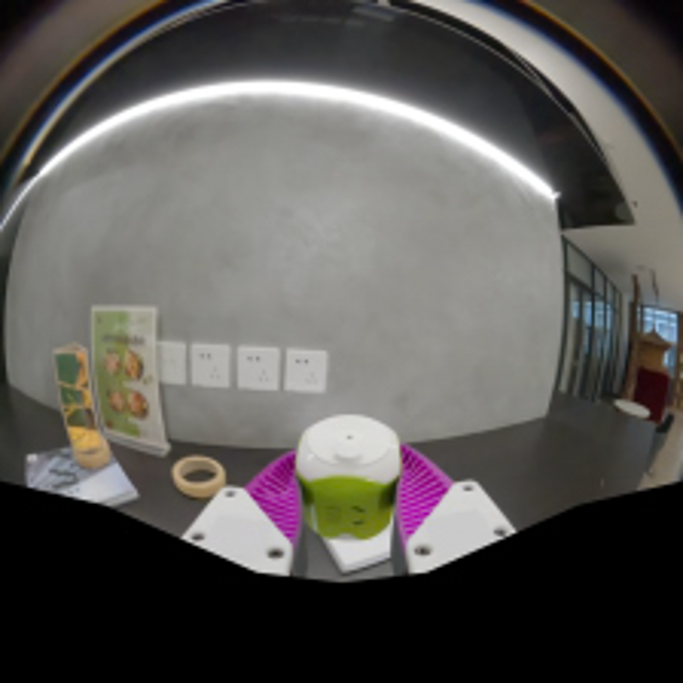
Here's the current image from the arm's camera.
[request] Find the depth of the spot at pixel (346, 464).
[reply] 9.8 centimetres
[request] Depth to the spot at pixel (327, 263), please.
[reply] 54.3 centimetres
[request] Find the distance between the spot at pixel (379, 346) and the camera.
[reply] 58.8 centimetres
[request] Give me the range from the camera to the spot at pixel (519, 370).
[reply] 72.1 centimetres
